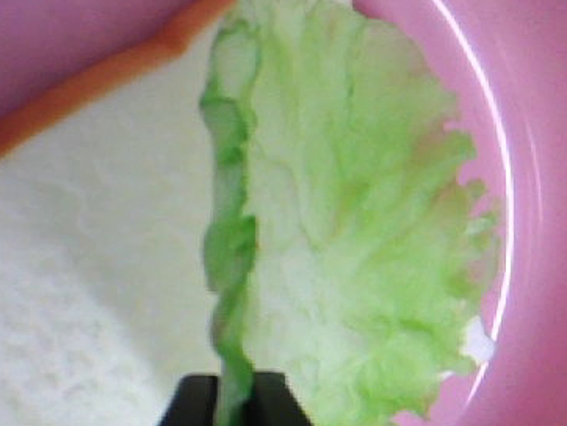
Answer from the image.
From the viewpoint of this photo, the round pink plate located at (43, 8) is 5.7 inches away.
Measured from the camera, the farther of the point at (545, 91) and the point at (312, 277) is the point at (545, 91).
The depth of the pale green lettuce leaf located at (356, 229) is 6.2 inches.
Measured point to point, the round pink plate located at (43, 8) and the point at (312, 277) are 2.9 inches apart.
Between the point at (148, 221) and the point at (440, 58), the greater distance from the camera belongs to the point at (440, 58).
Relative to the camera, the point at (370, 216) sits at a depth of 6.3 inches.
